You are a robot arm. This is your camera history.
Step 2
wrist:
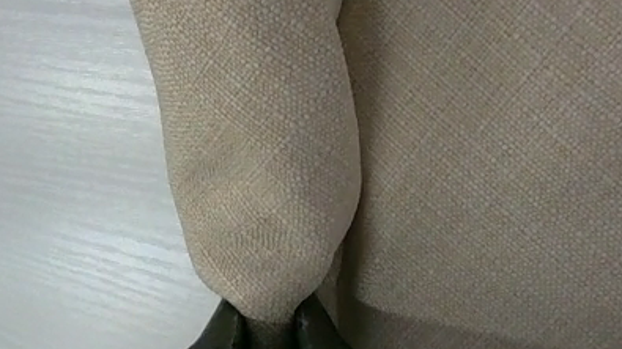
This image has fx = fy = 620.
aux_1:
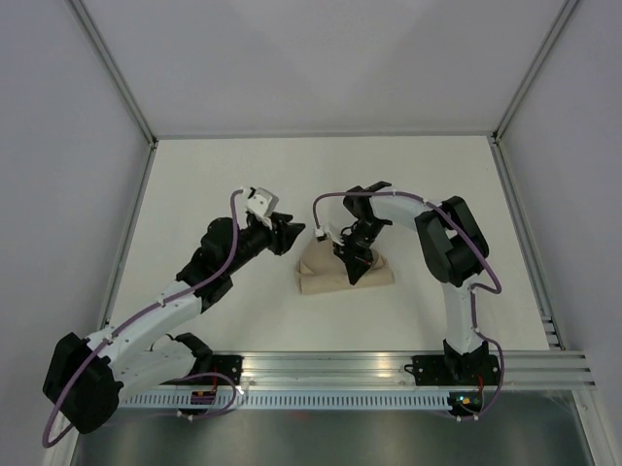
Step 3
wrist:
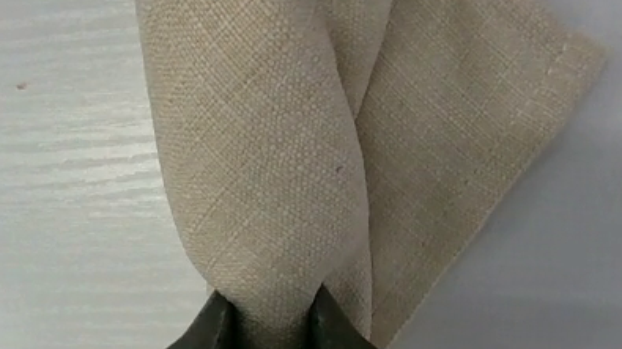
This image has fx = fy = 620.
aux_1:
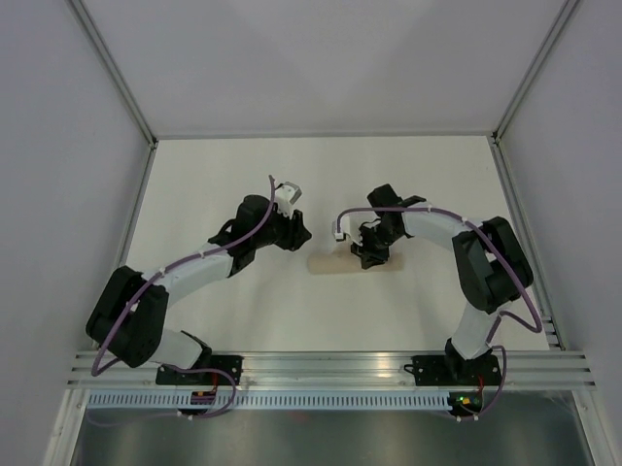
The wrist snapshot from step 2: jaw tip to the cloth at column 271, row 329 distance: 2cm
